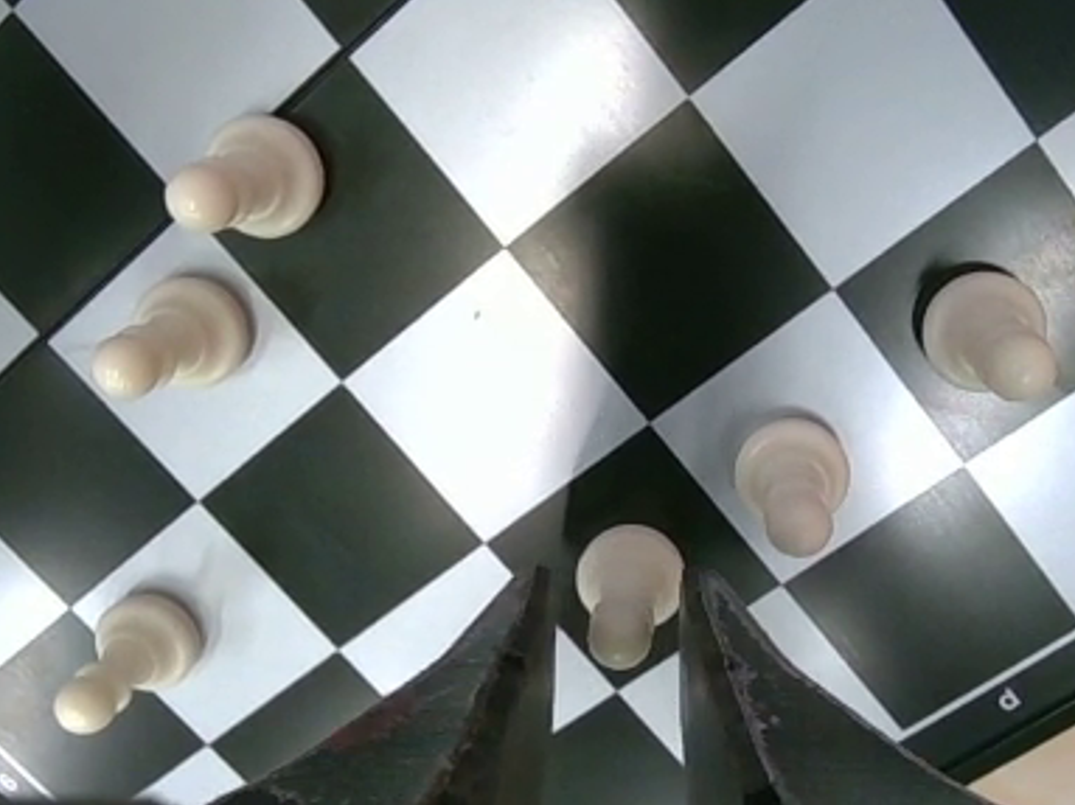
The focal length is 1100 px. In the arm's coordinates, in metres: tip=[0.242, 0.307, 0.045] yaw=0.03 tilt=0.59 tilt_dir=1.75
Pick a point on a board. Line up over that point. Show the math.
Board: at (675, 63)
Going straight down, the gripper lands at: (617, 593)
Offset right in the picture ≈ 0.005 m
Offset up in the picture ≈ 0.069 m
Picture right, in the arm's axes = (cos(yaw), sin(yaw)) = (cos(0.03), sin(0.03)) = (1.000, 0.030)
Picture up, in the arm's axes = (-sin(yaw), cos(yaw)) = (-0.030, 1.000)
Move = offset right · picture right + offset up · picture up = 0.005 · (1.000, 0.030) + 0.069 · (-0.030, 1.000) = (0.003, 0.069) m
Target = tip + move = (0.242, 0.307) + (0.003, 0.069) = (0.245, 0.376) m
Distance to move = √(0.003² + 0.069²) = 0.069 m
Lined up already (within 0.02 m)? 0.069 ≥ 0.02, so no
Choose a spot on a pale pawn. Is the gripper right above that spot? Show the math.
Pale pawn: at (256, 183)
Going straight down, the gripper lands at: (617, 593)
Offset right in the picture ≈ -0.045 m
Offset up in the picture ≈ 0.053 m
Picture right, in the arm's axes = (cos(yaw), sin(yaw)) = (cos(0.03), sin(0.03)) = (1.000, 0.030)
Picture up, in the arm's axes = (-sin(yaw), cos(yaw)) = (-0.030, 1.000)
Move = offset right · picture right + offset up · picture up = -0.045 · (1.000, 0.030) + 0.053 · (-0.030, 1.000) = (-0.047, 0.052) m
Target = tip + move = (0.242, 0.307) + (-0.047, 0.052) = (0.195, 0.359) m
Distance to move = √((-0.047)² + 0.052²) = 0.070 m
Lined up (within 0.02 m)? 0.070 ≥ 0.02, so no
